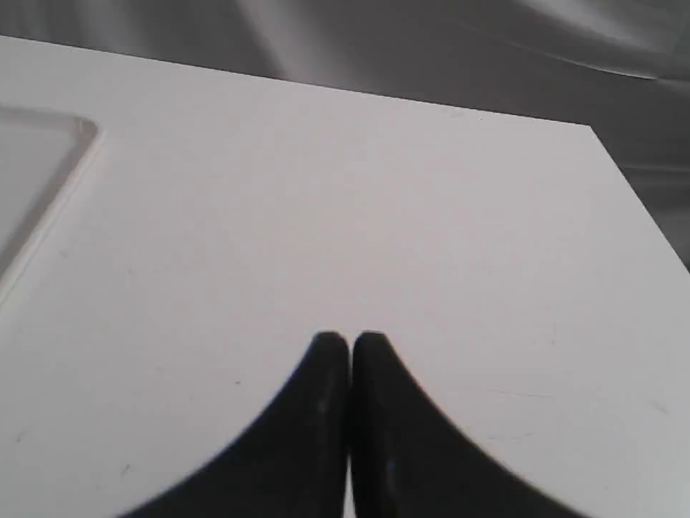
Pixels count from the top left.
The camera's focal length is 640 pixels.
Q1. Is it point (686, 495) or the tray at pixel (27, 209) that's closer to the camera?
a) point (686, 495)
b) the tray at pixel (27, 209)
A1. a

Q2. Is it point (418, 154) or point (197, 452) that's closer to the camera?
a) point (197, 452)
b) point (418, 154)
A2. a

Q3. Is it point (121, 97) or point (222, 357) that's closer to the camera?
a) point (121, 97)
b) point (222, 357)
A3. b

Q4. What is the direct line distance between the tray at pixel (27, 209) and point (121, 97)?
a) 18 centimetres
b) 65 centimetres
c) 35 centimetres
A4. a

Q5. the depth at point (132, 416)?
a) 18 centimetres
b) 31 centimetres
A5. b

Q6. What's the camera depth reading for point (187, 375)?
a) 65 centimetres
b) 17 centimetres
c) 126 centimetres
d) 34 centimetres
A6. d

Q7. Quick check: how far is point (187, 375) from point (418, 154)?
a) 19 centimetres
b) 34 centimetres
A7. b

